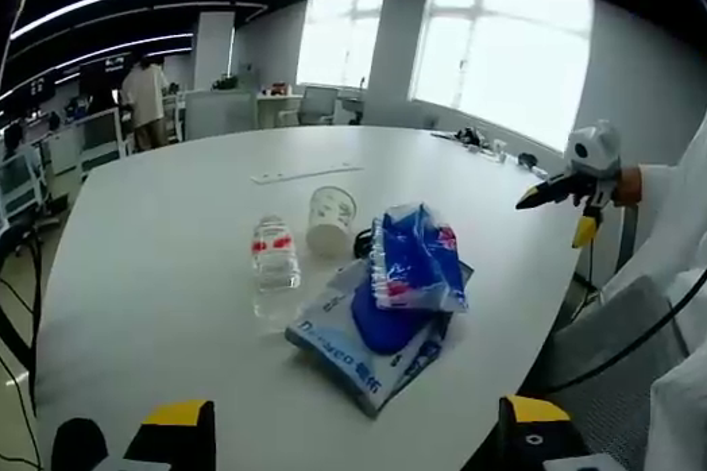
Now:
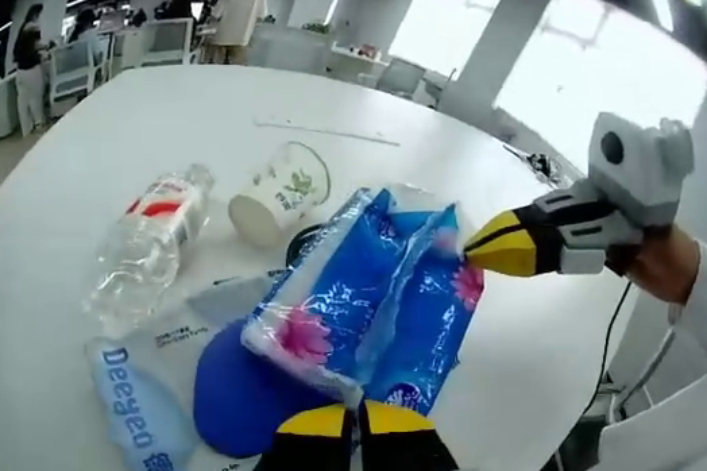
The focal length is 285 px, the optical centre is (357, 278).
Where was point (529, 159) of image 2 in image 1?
[457, 137]
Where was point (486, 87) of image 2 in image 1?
[397, 86]
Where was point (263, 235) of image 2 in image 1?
[334, 247]
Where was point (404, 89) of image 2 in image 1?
[324, 114]
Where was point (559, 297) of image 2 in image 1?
[518, 231]
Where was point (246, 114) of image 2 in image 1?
[244, 178]
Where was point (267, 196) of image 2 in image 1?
[334, 220]
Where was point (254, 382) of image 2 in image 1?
[387, 307]
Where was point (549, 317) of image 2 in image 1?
[516, 245]
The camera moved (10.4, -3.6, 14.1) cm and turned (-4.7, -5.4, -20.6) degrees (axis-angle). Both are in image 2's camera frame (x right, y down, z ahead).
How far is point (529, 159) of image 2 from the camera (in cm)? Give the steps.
In image 1: (457, 137)
Lens distortion: too large to triangulate
Estimated depth ≈ 133.2 cm
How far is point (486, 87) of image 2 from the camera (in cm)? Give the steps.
In image 1: (397, 86)
Lens distortion: too large to triangulate
Estimated depth ≈ 224.6 cm
